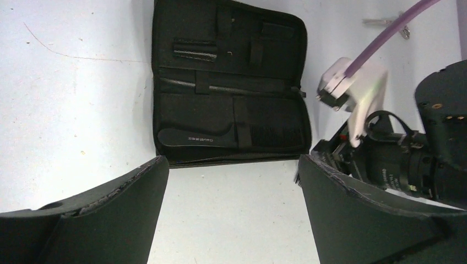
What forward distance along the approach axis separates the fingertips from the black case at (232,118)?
5.2 in.
